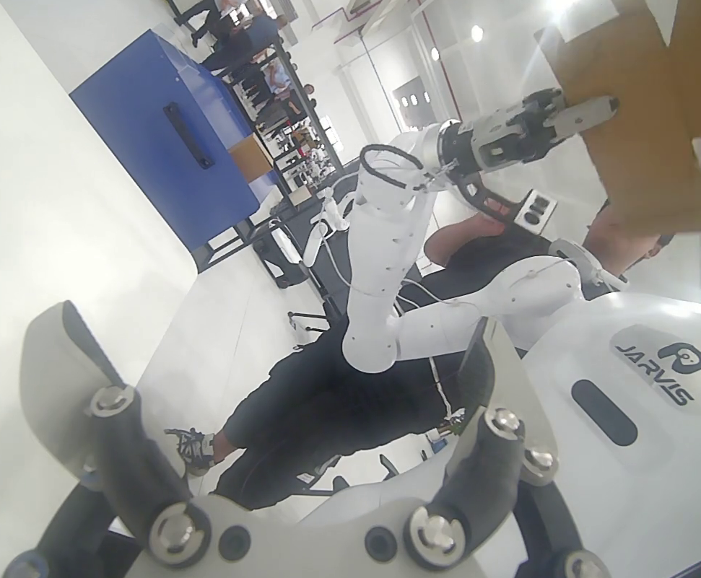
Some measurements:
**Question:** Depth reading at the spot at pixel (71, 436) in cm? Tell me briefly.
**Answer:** The spot at pixel (71, 436) sits 6.6 centimetres from the camera.

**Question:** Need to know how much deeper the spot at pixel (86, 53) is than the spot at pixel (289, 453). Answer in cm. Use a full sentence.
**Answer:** The spot at pixel (86, 53) sits deeper in the scene than the spot at pixel (289, 453), by 105.1 centimetres.

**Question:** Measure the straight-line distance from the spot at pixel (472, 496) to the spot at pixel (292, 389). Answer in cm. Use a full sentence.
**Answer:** The actual distance between the spot at pixel (472, 496) and the spot at pixel (292, 389) is close to 93.7 centimetres.

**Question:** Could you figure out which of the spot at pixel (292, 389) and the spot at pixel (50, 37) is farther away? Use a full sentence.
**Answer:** For the spot at pixel (292, 389) versus the spot at pixel (50, 37), the deeper object is the spot at pixel (50, 37).

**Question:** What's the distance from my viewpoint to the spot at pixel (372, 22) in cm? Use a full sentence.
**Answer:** Relative to the camera, the spot at pixel (372, 22) sits at a depth of 621.6 centimetres.

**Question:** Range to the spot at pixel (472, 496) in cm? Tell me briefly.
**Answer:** The spot at pixel (472, 496) sits 6.7 centimetres from the camera.

